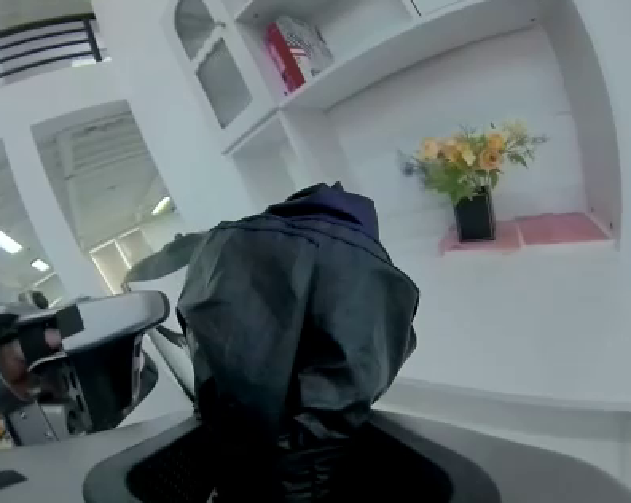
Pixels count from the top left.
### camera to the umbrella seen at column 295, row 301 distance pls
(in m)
0.085 m.

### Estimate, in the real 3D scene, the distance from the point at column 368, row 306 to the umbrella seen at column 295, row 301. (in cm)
3.0 cm.

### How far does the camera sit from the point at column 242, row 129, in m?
0.711 m.

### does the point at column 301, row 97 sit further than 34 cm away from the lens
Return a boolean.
True

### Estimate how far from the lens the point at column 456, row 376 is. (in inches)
10.2 in.

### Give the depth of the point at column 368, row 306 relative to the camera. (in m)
0.092 m.

